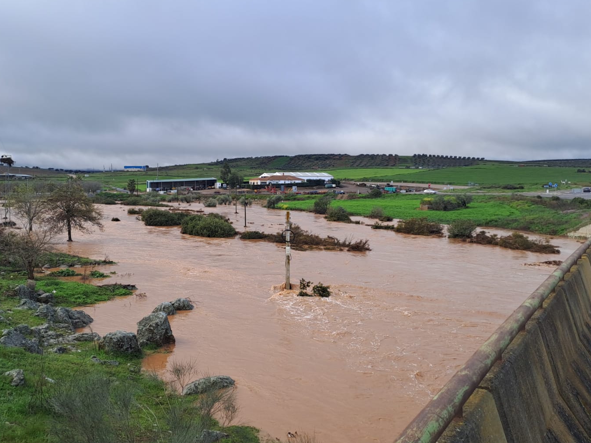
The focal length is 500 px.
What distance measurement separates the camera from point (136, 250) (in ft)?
103

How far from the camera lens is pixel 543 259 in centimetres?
3108

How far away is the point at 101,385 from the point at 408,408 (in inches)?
240

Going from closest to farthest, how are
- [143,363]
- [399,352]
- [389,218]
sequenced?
[143,363]
[399,352]
[389,218]

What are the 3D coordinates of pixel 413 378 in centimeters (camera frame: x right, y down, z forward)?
(263, 355, 1143)

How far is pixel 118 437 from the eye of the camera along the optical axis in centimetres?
514

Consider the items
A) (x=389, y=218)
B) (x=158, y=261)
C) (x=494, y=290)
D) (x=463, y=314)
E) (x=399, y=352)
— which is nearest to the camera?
(x=399, y=352)

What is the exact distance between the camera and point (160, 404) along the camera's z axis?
786 cm

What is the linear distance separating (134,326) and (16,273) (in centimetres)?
939

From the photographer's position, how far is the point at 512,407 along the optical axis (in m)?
3.40

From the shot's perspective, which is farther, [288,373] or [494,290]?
[494,290]

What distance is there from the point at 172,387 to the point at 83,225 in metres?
34.9

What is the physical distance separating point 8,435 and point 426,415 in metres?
5.79

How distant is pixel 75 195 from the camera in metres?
34.4

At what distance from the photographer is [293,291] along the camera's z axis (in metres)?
19.8

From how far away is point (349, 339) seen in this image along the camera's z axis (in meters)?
14.1

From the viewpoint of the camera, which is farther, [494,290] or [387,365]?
[494,290]

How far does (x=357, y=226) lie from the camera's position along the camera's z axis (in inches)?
2037

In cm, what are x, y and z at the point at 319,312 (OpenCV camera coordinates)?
(79, 309, 1698)

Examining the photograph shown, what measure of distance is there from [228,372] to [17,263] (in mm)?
15373

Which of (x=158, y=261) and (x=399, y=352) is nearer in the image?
(x=399, y=352)

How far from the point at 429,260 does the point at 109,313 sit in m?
20.2

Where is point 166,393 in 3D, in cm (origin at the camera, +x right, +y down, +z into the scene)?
(-218, 291, 830)
